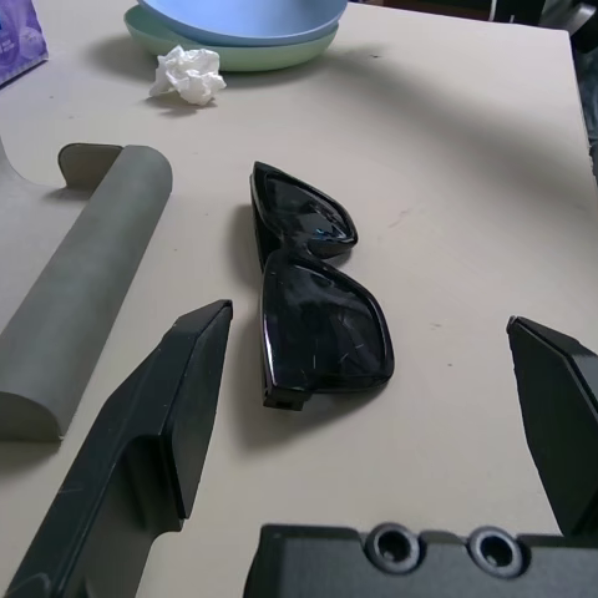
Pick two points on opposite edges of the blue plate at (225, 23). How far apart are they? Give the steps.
Actual size ≈ 14.0 cm
Opposite edges: (165, 23), (335, 23)
Size in pixels = 335 - 165 = 170 px
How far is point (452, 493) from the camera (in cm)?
15.5
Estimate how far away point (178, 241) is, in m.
0.241
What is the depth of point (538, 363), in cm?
10.9
